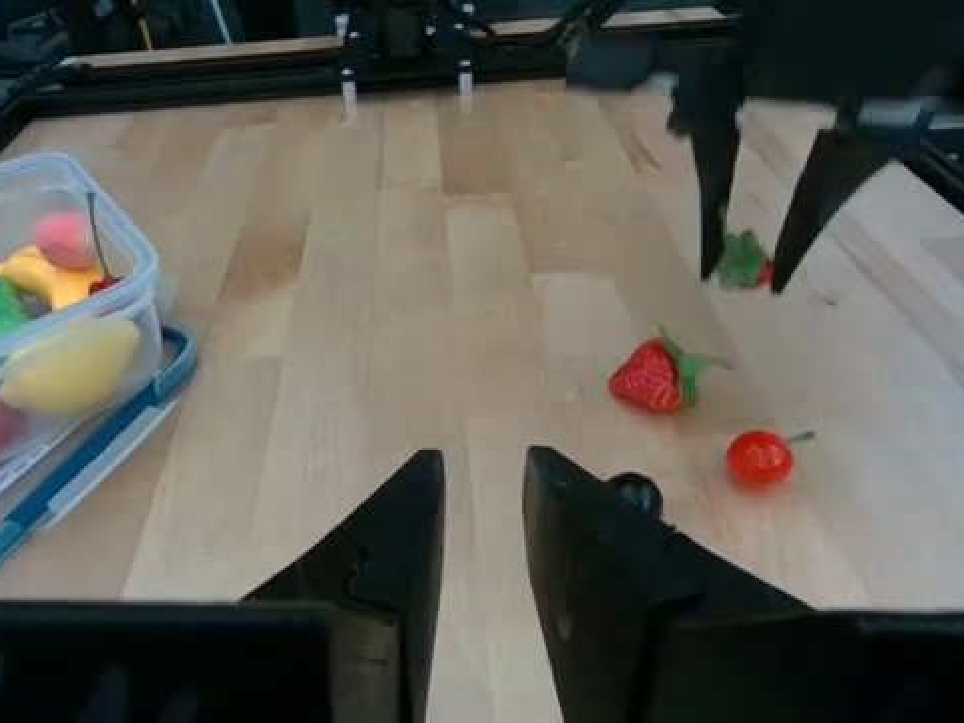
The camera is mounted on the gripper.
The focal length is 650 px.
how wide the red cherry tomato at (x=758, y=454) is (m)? about 0.024m
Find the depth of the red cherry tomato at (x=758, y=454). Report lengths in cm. about 25.8cm
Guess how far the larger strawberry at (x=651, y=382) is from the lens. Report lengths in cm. about 29.0cm
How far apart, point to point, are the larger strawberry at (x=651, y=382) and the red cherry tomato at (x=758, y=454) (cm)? about 5.3cm
